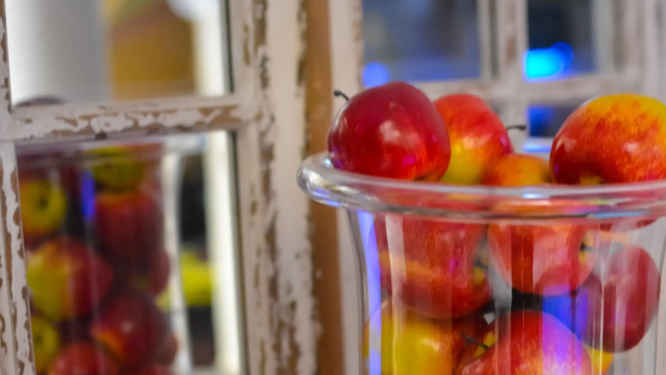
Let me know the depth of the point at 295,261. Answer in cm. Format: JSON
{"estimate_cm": 89.3}

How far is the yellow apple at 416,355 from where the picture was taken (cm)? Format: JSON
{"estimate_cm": 67.1}

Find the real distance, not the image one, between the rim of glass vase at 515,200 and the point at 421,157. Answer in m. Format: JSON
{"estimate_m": 0.089}

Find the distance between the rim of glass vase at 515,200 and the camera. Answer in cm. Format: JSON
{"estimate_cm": 60.8}

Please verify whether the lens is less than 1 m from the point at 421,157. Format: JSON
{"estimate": true}

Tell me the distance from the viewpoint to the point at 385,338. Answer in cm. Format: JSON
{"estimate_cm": 68.4}

